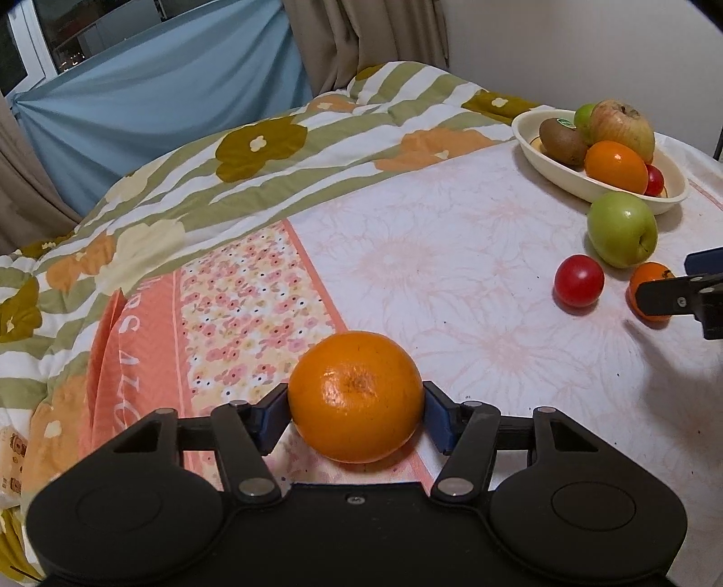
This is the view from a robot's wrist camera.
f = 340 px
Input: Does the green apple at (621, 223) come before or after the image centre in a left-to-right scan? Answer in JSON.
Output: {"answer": "after"}
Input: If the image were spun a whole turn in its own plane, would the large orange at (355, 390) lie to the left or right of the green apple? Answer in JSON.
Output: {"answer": "left"}
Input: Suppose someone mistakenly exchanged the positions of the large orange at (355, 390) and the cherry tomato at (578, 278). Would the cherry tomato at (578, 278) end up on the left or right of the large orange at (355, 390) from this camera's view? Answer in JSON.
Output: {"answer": "left"}
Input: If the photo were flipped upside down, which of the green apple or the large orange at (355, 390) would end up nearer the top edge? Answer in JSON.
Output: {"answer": "the large orange"}
